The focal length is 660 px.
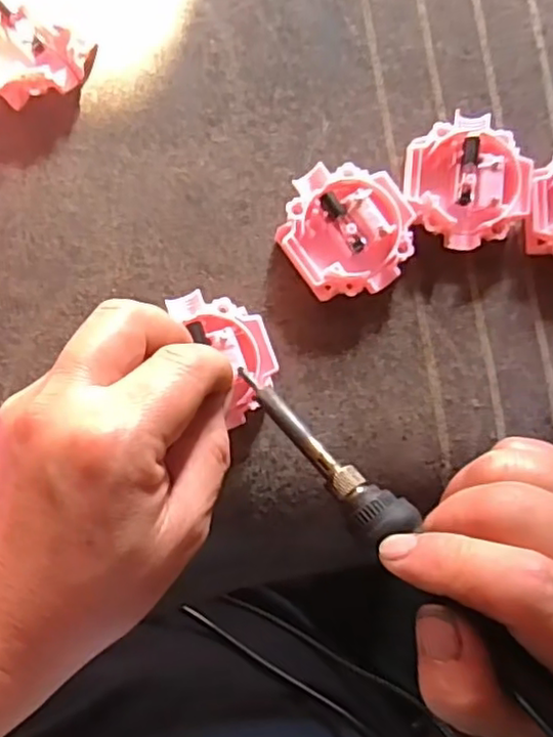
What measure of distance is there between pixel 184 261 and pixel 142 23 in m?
0.105

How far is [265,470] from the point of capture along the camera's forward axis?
27.3 centimetres

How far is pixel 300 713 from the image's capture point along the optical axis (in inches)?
12.83

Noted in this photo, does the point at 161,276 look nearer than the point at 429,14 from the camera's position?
Yes

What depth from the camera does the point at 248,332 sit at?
267 mm

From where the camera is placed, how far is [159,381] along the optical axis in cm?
20.5

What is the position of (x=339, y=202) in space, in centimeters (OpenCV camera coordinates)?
(2.3, -6.6, 27.8)

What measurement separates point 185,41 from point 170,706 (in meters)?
0.315

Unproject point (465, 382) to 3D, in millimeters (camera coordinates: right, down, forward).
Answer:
(78, 7, 290)

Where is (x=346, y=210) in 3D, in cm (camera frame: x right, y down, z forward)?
(2.6, -6.3, 27.9)

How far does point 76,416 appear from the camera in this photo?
0.624 ft

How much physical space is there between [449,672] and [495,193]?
7.48 inches

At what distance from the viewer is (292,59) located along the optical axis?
0.300m

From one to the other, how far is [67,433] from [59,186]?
5.24 inches

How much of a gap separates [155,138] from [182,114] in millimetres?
16

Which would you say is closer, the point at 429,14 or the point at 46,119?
the point at 46,119

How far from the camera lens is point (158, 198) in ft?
0.922

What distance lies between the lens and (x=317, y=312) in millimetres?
286

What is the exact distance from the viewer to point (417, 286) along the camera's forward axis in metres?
0.294

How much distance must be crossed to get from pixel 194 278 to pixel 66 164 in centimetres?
7.2
